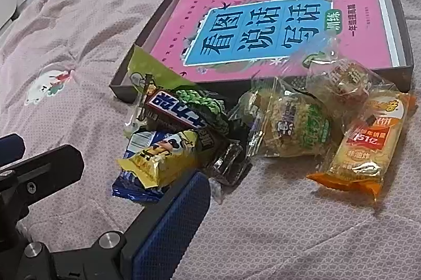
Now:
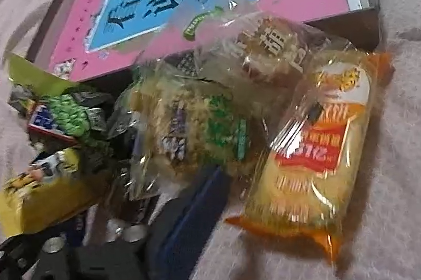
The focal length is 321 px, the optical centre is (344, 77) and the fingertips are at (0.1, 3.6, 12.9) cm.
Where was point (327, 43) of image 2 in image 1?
[382, 83]
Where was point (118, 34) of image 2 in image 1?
[214, 57]
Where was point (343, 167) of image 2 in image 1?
[385, 150]
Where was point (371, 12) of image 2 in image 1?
[408, 69]
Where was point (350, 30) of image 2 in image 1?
[394, 78]
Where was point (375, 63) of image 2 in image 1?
[407, 99]
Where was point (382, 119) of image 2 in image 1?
[407, 133]
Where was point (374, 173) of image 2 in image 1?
[401, 162]
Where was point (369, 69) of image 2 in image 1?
[404, 101]
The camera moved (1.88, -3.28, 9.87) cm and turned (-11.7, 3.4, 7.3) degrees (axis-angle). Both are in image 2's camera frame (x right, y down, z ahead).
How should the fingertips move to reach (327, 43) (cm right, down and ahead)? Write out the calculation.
Match in image 1: (382, 83)
Lens distortion: small
Without the rotation = (382, 83) rotated by (11.7, -3.4, -7.3) degrees = (360, 13)
Disparity in x = 360 - 327 = 33 px
Pixels from centre = 360 - 344 = 16 px
Depth = (focal length × move right - pixels from centre × move ahead) / disparity = (321 × 1.88 - 16 × 9.87) / 33 = (603.48 - 157.92) / 33 = 445.56 / 33 = 13.5 cm
Right of the camera = (x - centre x) × depth / focal length = (327 - 344) × 13.5 / 321 = -0.7 cm
Down from the camera = (y - centre y) × depth / focal length = (43 - 77) × 13.5 / 321 = -1.4 cm
From the fingertips = (right, down, depth) - fingertips = (-0.7, -1.4, 13.5) - (0.1, 3.6, 12.9) = (-0.8, -5.0, 0.6) cm
Between the fingers? no
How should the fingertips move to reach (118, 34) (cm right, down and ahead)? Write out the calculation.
Match in image 1: (214, 57)
Lens distortion: too large to triangulate
Estimated depth ≈ 21.2 cm
Right of the camera ≈ -18.4 cm
Down from the camera ≈ -3.6 cm
From the fingertips = (right, down, depth) - fingertips = (-18.4, -3.6, 21.2) - (0.1, 3.6, 12.9) = (-18.5, -7.2, 8.3) cm
Between the fingers? no
